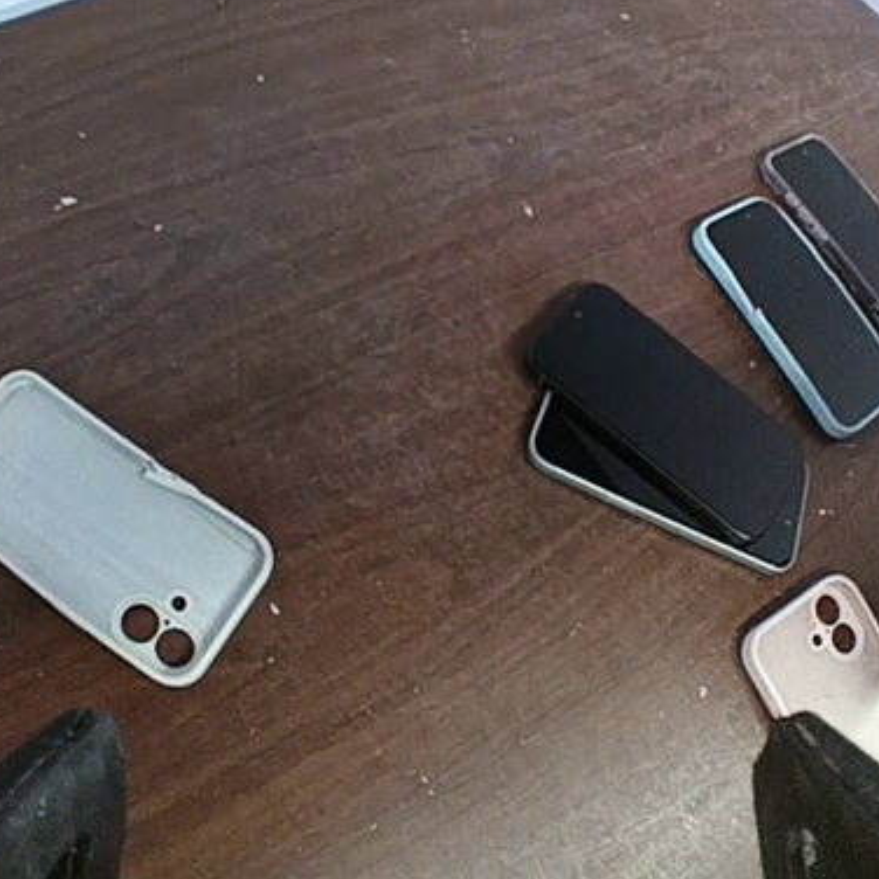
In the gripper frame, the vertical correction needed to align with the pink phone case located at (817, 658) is 18.5 centimetres down.
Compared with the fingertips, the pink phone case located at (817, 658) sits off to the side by 18.5 centimetres right.
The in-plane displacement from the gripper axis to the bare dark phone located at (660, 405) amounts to 10.7 centimetres right and 8.8 centimetres down.
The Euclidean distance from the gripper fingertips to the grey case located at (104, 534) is 25.6 centimetres.
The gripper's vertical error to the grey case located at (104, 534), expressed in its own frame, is 10.6 centimetres down.
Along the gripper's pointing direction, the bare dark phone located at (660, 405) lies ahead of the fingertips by 27.2 centimetres.
